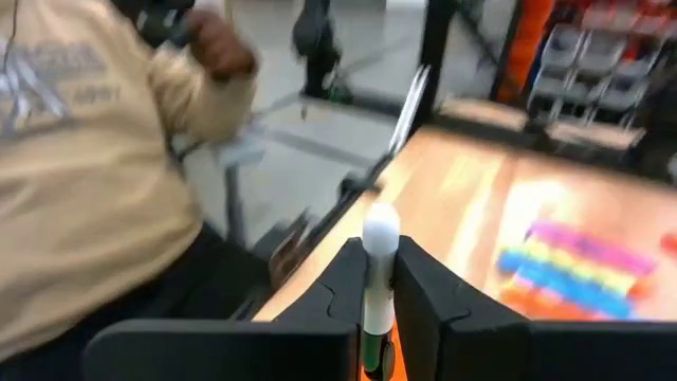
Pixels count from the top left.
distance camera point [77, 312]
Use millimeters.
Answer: 441mm
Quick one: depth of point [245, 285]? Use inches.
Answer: 21.2in
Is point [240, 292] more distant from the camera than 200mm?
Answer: yep
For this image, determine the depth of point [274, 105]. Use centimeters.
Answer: 279.6cm
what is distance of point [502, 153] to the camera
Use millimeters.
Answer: 580mm
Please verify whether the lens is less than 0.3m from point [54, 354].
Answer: nope
